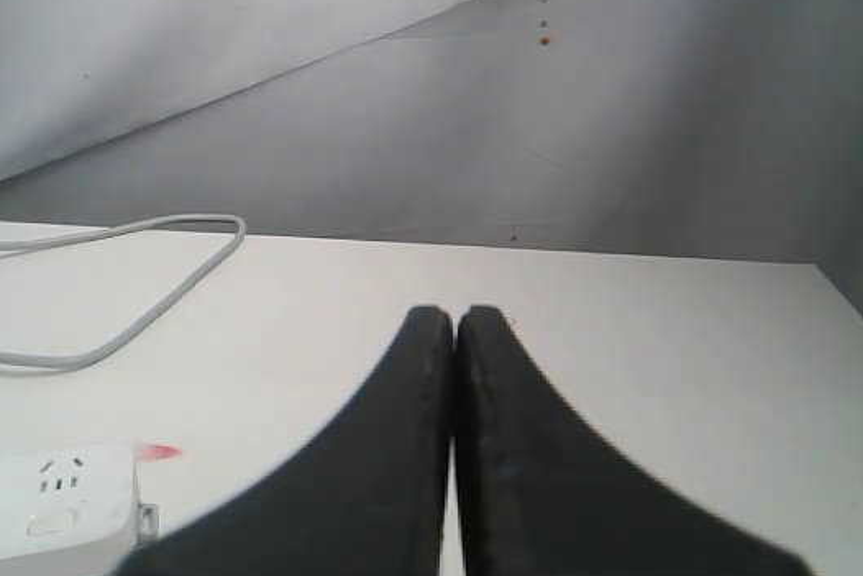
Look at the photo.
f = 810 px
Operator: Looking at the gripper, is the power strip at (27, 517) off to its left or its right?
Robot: left
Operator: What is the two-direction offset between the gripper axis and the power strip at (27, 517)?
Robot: left 6.9in, down 7.2in
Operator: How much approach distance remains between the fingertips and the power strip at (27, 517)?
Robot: 6.9in
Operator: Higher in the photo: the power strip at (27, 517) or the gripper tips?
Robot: the gripper tips
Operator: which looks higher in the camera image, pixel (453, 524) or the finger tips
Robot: the finger tips
